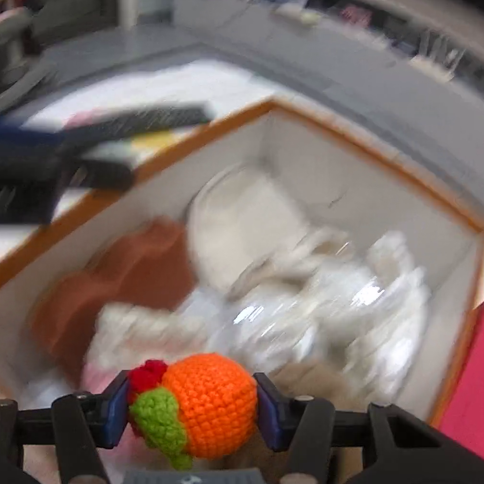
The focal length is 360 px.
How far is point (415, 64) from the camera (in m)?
1.05
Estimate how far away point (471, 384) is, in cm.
13.8
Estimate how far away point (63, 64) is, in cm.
150.3
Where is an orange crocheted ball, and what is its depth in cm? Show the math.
Position in the image: (214, 390)
Edges: (178, 416), (256, 388)
Size in the image = sqrt((256 - 178)^2 + (416 - 388)^2) = 83 px
True size: about 2.5 cm
Depth = focal length * true size / size in the image = 360 * 2.5 / 83 = 10.8 cm
